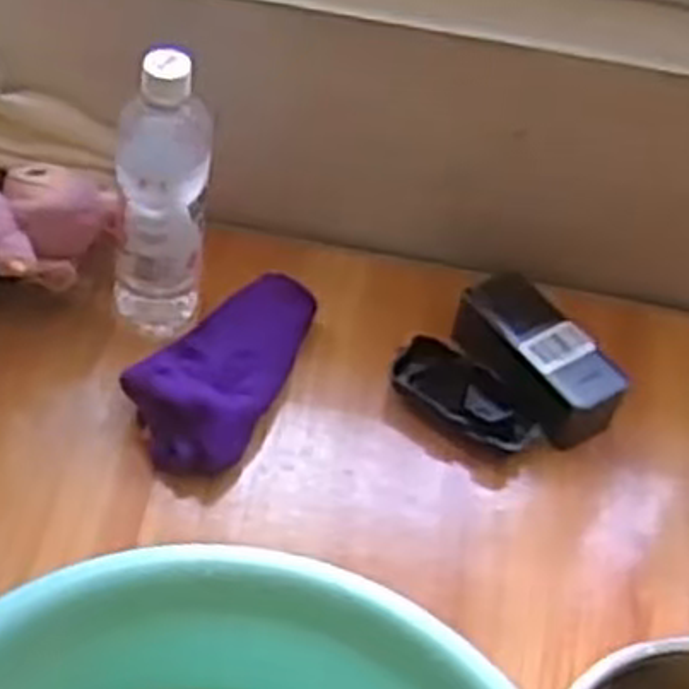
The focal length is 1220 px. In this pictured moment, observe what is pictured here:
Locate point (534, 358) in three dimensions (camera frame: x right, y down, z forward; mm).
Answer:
(135, 10, 890)

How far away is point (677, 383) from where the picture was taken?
0.940 m

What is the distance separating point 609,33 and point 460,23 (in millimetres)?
101

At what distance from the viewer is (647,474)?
0.905 m

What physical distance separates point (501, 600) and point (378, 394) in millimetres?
179

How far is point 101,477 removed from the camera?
82.2 centimetres

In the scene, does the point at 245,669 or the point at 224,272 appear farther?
the point at 224,272

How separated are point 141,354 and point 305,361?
12.4cm

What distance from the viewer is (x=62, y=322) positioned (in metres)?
0.906

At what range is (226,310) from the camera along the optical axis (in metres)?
0.901

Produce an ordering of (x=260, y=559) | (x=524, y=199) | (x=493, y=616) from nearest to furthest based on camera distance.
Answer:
(x=260, y=559) < (x=493, y=616) < (x=524, y=199)

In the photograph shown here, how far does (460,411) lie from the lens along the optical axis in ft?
2.913

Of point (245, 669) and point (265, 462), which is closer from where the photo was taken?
point (245, 669)

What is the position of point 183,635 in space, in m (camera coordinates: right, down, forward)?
(-0.089, 0.161, 0.664)

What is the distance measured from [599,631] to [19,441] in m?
0.412

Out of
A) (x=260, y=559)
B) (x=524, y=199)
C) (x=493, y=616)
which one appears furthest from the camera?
(x=524, y=199)

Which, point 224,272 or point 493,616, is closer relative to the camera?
point 493,616

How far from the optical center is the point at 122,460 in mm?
833

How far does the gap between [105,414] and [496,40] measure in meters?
0.376

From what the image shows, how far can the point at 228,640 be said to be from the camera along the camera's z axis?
0.676m

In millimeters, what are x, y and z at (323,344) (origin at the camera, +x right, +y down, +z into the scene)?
(-16, 0, 932)

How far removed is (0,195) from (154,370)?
0.161 metres

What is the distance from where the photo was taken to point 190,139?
2.623 feet
